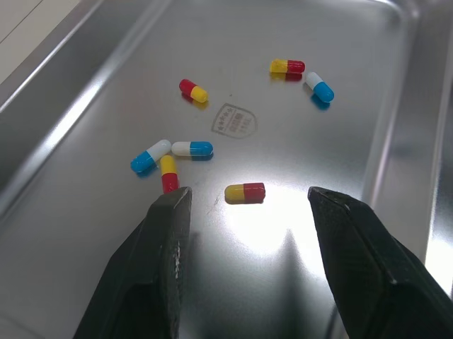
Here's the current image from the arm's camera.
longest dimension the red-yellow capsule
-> 1.8 cm
